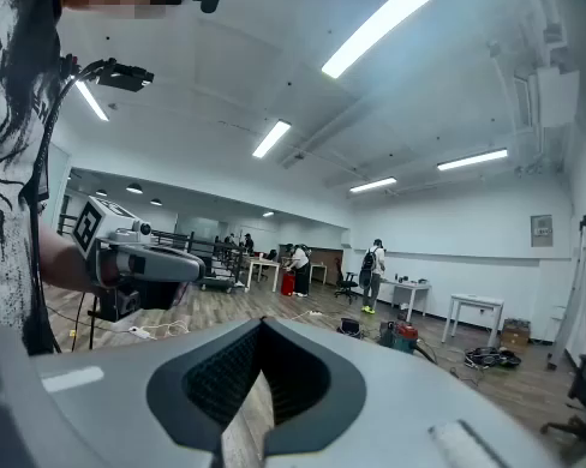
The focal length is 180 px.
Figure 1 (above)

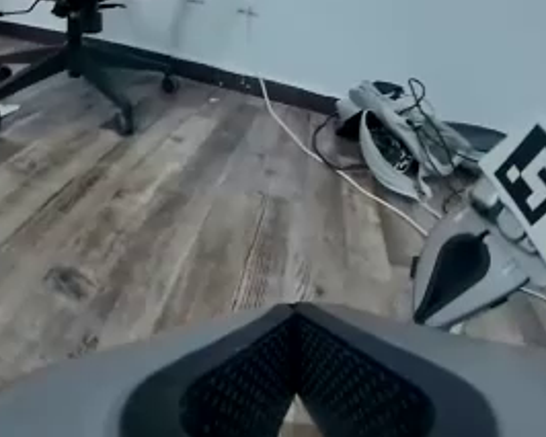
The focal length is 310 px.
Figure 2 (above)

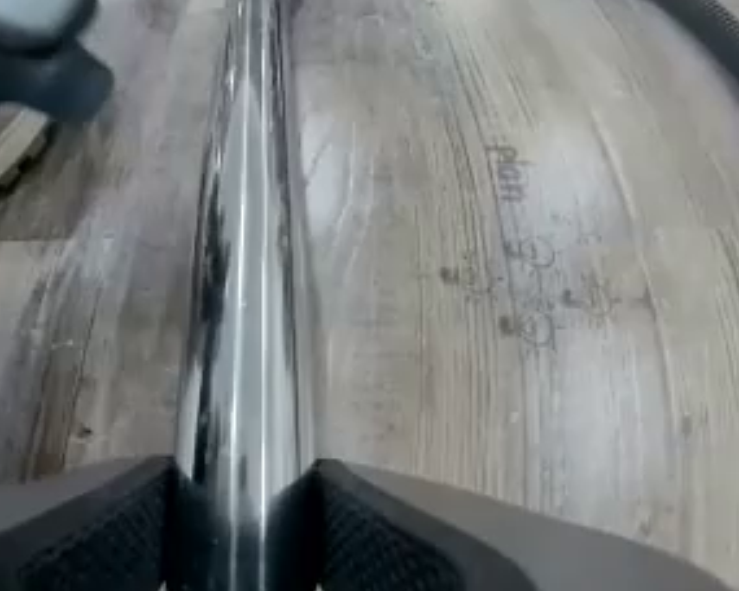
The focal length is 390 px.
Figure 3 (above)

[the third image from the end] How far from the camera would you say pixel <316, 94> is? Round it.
Its depth is about 2.5 meters.

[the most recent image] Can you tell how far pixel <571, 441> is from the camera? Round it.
It's about 0.2 meters away.

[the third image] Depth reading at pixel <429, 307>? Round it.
0.2 meters.

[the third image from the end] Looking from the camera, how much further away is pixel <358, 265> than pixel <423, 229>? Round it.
Pixel <358, 265> sits 1.5 meters further back.

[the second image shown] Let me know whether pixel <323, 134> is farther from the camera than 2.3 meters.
no

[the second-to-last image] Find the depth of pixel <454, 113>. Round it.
Somewhere near 1.1 meters.

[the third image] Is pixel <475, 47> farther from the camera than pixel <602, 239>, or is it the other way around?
Pixel <475, 47>, it's more distant.

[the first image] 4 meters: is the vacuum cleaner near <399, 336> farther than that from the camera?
no

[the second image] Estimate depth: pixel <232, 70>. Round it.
Its depth is about 1.2 meters.

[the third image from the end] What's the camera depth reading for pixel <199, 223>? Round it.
Around 4.9 meters.

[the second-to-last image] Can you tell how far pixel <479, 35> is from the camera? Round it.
Looks like 0.9 meters.

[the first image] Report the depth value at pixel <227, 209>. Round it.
Estimated at 5.3 meters.

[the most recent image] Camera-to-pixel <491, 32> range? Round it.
Somewhere near 0.3 meters.

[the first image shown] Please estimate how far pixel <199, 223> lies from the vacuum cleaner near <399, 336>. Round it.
About 5.3 meters apart.

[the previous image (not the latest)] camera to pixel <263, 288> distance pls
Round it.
Somewhere near 0.5 meters.

